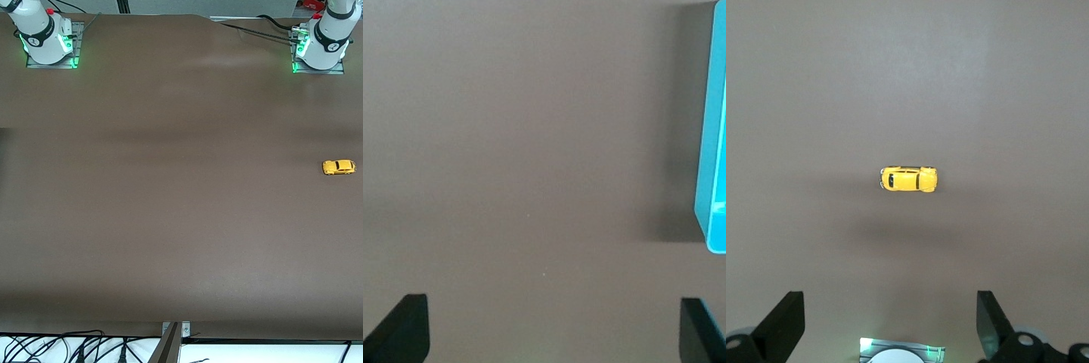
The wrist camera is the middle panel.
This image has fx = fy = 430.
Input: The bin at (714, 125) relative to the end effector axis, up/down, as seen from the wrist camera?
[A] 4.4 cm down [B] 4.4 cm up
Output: B
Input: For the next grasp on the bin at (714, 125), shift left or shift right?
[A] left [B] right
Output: B
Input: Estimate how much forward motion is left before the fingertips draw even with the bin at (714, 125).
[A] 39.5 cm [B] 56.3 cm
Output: A
